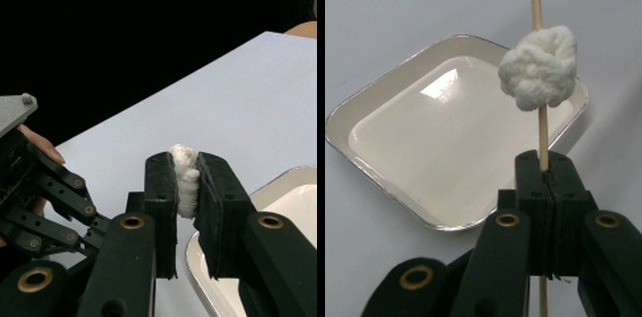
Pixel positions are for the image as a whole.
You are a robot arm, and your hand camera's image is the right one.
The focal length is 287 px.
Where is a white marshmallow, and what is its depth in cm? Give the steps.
Position in the image: (538, 68)
Edges: (498, 75), (576, 63)
Size in the image = sqrt((576 - 498)^2 + (75 - 63)^2) = 79 px
Physical size ≈ 2.5 cm
Distance = focal length * physical size / size in the image = 287 * 2.5 / 79 = 9.1 cm
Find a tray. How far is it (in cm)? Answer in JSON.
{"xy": [337, 122], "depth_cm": 20.6}
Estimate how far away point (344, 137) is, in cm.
20.7
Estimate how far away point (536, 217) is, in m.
0.08
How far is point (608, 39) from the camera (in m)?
0.27
